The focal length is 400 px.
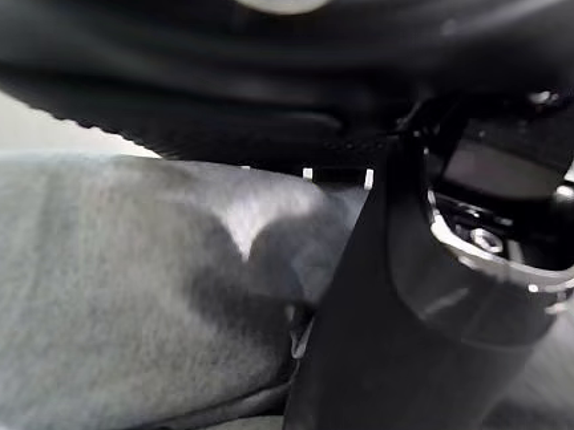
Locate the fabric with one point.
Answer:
(59, 292)

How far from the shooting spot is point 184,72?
6.6cm

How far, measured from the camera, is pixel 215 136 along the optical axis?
8.6cm

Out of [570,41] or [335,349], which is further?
[335,349]

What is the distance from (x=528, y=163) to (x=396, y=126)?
2.5cm

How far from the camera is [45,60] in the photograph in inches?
2.56

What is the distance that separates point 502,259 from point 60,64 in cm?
7.9

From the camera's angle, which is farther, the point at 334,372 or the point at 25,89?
the point at 334,372

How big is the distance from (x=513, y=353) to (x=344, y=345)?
0.04 meters

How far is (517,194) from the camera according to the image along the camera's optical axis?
7.5cm

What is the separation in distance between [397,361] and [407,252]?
0.085 ft

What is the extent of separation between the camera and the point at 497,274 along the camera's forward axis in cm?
6.9

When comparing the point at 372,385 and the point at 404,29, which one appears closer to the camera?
the point at 404,29

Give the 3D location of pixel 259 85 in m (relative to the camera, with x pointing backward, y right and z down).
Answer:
(-0.067, -0.004, -0.021)

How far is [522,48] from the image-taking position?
5.8 cm

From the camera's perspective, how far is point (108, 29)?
0.06 m

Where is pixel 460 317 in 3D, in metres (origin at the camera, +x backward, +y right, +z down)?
(-0.077, 0.035, 0.021)

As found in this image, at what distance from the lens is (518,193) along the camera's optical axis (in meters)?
0.07
